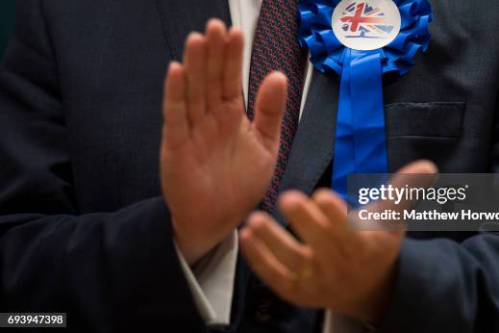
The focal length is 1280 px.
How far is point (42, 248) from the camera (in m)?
0.946
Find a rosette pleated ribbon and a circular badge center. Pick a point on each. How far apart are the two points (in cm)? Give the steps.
Rosette pleated ribbon: pixel (360, 62), depth ≈ 97.0 cm
Circular badge center: pixel (365, 20), depth ≈ 98.5 cm
Gap across the image ≈ 3.3 cm
Depth gap = 98.5 − 97.0 = 1.5 cm
Distance = √(gap across the image² + depth gap²) = √(3.3² + 1.5²) = 3.6 cm
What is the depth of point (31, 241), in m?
0.962
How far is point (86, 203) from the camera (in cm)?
100.4
